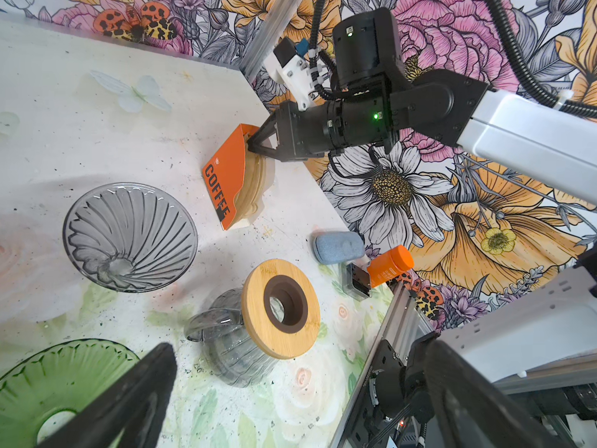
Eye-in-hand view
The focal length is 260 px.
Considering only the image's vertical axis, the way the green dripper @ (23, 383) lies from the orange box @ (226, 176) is down.
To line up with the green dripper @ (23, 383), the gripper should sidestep left.
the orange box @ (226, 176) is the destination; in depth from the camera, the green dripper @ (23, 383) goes farther
